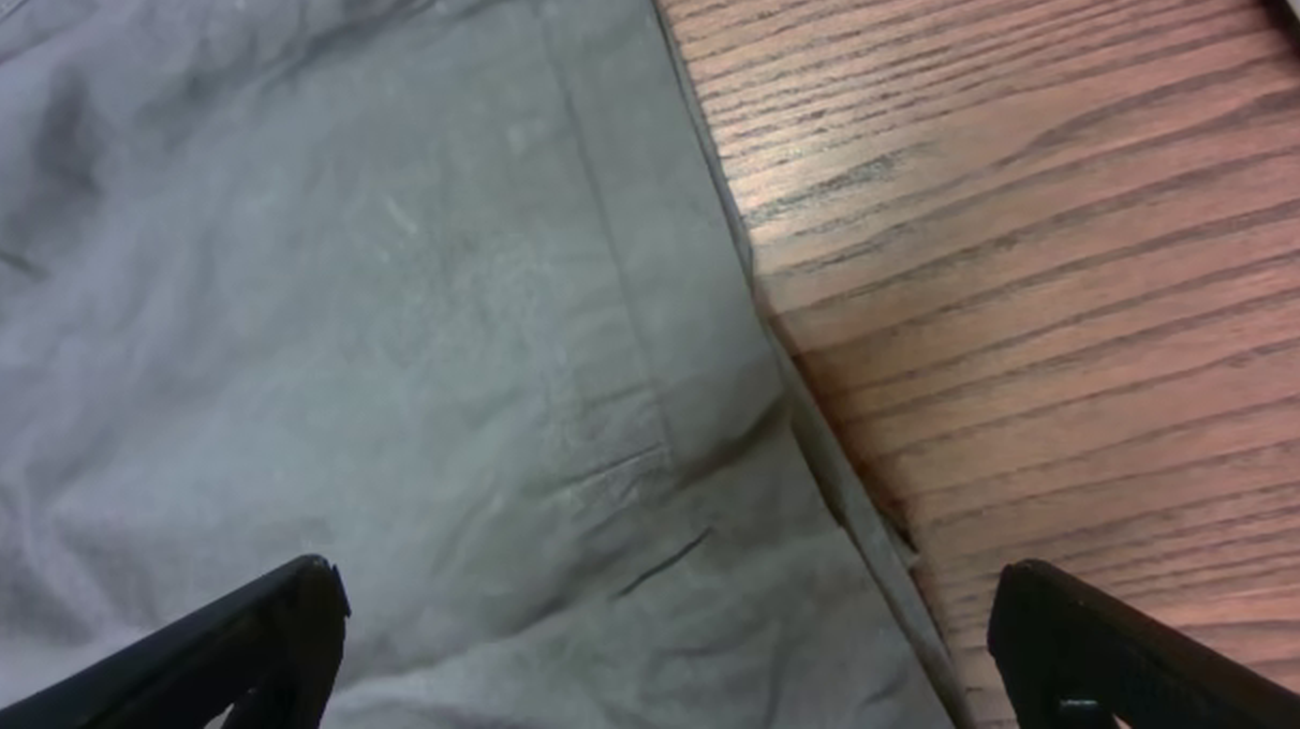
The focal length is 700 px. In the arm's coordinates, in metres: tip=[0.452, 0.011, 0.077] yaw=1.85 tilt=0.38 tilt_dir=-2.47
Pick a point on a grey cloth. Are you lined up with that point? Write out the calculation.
Grey cloth: pixel (380, 346)
Where the gripper would land: (718, 450)
Gap right in the image ≈ -0.094 m
Gap up in the image ≈ 0.025 m
Image right, in the arm's axes = (cos(yaw), sin(yaw)) = (cos(1.85), sin(1.85)) = (-0.276, 0.961)
Image up, in the arm's axes = (-sin(yaw), cos(yaw)) = (-0.961, -0.276)
Move = gap right × image right + gap up × image up = -0.094 × (-0.276, 0.961) + 0.025 × (-0.961, -0.276) = (0.002, -0.097) m
Target = tip + move = (0.452, 0.011) + (0.002, -0.097) = (0.454, -0.086) m
Distance to move = √(0.002² + (-0.097)²) = 0.097 m
Lined up (within 0.02 m)? 0.097 ≥ 0.02, so no
